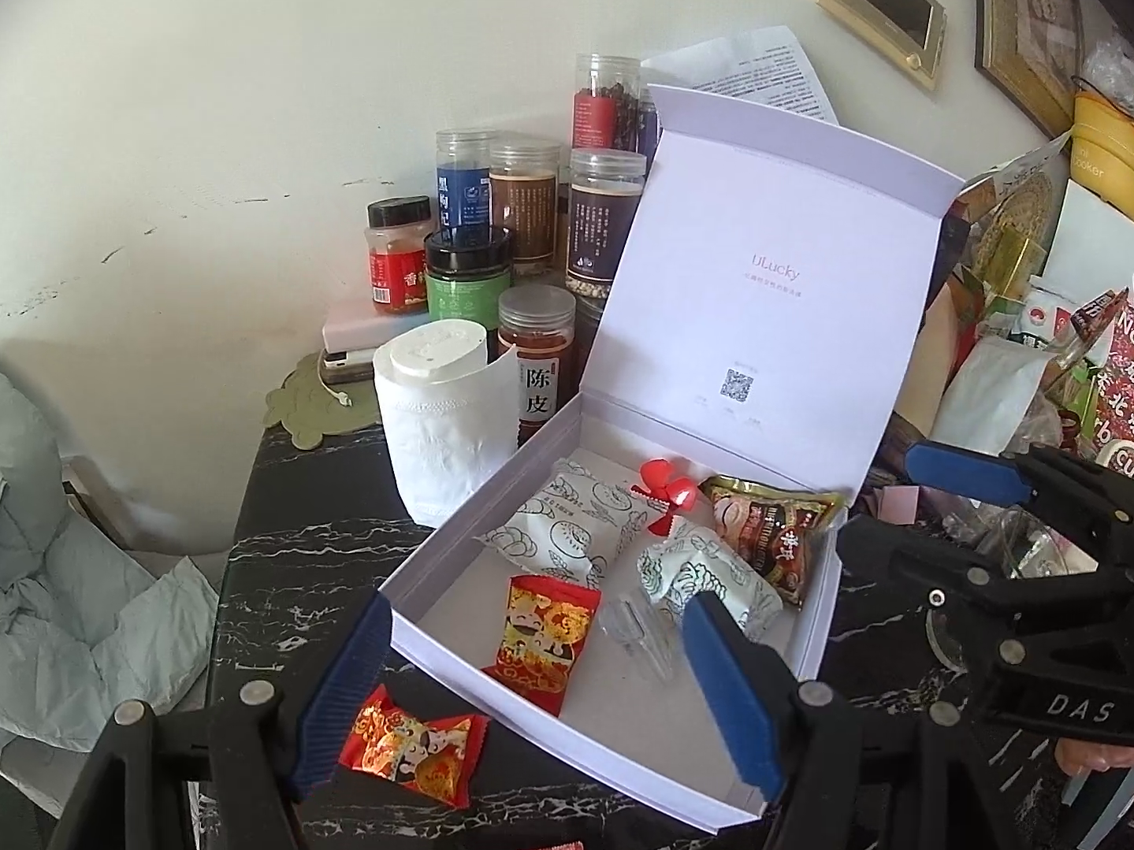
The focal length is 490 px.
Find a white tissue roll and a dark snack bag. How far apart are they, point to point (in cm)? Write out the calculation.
White tissue roll: pixel (446, 403), depth ~ 26.4 cm
Dark snack bag: pixel (766, 524), depth ~ 29.3 cm
Gap across the image ~ 21.4 cm
Depth gap = 29.3 - 26.4 = 2.9 cm
Distance = sqrt(gap across the image**2 + depth gap**2) = sqrt(21.4**2 + 2.9**2) = 21.6 cm
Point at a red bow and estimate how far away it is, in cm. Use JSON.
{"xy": [670, 488], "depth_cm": 33.2}
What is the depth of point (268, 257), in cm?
42.0
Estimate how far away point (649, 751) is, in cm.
22.9
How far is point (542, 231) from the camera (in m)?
0.38
